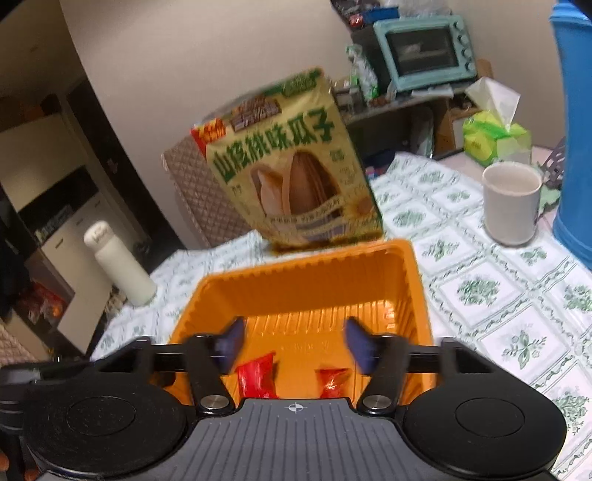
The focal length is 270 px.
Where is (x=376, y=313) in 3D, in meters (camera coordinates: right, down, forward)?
(0.092, 0.065, 0.301)

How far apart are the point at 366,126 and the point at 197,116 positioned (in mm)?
786

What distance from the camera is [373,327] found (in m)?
0.288

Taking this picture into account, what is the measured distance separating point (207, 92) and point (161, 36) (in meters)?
0.382

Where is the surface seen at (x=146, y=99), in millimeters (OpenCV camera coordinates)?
(-677, -715, 981)

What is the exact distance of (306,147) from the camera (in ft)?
1.033

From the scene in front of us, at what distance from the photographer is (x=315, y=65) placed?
102.4 cm

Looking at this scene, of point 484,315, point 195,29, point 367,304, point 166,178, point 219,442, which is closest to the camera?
point 219,442

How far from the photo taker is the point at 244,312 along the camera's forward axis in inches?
14.63

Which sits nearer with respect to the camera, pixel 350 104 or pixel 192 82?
pixel 350 104

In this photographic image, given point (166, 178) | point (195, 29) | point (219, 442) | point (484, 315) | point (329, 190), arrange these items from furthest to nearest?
point (166, 178) > point (195, 29) > point (329, 190) > point (484, 315) > point (219, 442)

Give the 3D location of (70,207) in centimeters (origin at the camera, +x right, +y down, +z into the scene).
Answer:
(-221.3, -48.4, 202.3)

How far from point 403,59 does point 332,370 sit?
3.605ft

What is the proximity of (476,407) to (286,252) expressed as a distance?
415 millimetres

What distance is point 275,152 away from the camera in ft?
1.068

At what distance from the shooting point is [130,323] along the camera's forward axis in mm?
467

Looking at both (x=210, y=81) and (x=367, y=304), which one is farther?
(x=210, y=81)

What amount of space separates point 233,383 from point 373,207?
0.939 feet

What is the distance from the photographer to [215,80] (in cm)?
100.0

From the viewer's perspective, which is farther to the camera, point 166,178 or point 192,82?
point 166,178

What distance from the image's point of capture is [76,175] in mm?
2120

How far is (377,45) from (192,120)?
849 millimetres

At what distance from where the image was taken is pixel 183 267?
0.558 metres
